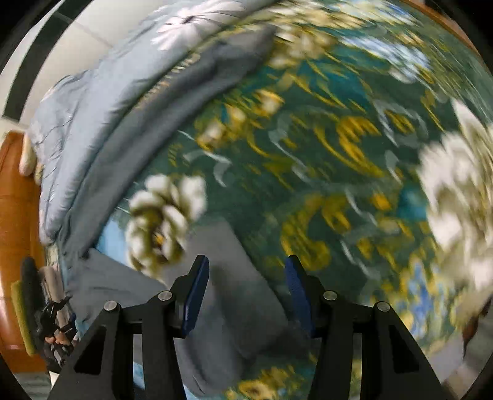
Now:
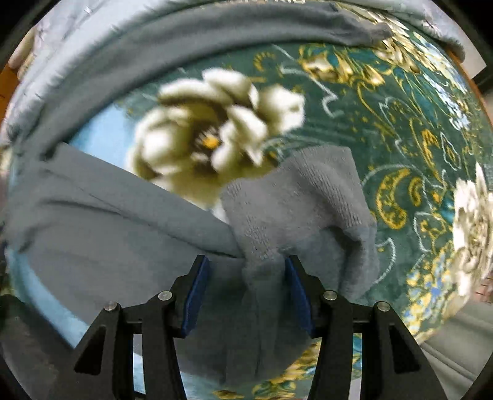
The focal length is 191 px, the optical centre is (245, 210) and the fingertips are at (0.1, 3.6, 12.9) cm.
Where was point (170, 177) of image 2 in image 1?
[148, 266]
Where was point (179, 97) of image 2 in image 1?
[139, 208]
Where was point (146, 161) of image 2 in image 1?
[135, 258]
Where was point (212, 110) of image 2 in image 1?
[156, 213]
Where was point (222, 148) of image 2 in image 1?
[166, 242]
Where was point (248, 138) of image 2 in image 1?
[177, 230]
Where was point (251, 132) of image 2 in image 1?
[177, 225]
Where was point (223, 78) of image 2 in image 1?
[156, 183]
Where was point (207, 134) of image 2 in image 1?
[156, 233]
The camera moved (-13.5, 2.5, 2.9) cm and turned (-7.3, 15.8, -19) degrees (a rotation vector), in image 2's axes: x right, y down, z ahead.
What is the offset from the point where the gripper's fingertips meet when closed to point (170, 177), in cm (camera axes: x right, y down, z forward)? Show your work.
In image 1: (148, 266)
Lens distortion: too large to triangulate
Depth ~ 15.7 cm
Right of the camera ~ -6.6 cm
Down from the camera ~ -2.9 cm
From the fingertips = (right, down, depth) - fingertips = (-6.6, -2.9, 15.7) - (0.1, 3.6, 12.9) = (-6.7, -6.5, 2.8) cm
Is that point where the fingertips would close? no
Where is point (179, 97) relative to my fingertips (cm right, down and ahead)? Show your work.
In image 1: (139, 208)
Lens distortion: too large to triangulate
Depth ~ 16.4 cm
Right of the camera ~ -6.8 cm
Down from the camera ~ -11.8 cm
From the fingertips = (right, down, depth) - fingertips = (-6.8, -11.8, 16.4) - (0.1, 3.6, 12.9) = (-6.9, -15.4, 3.5) cm
Is that point where the fingertips would close? no
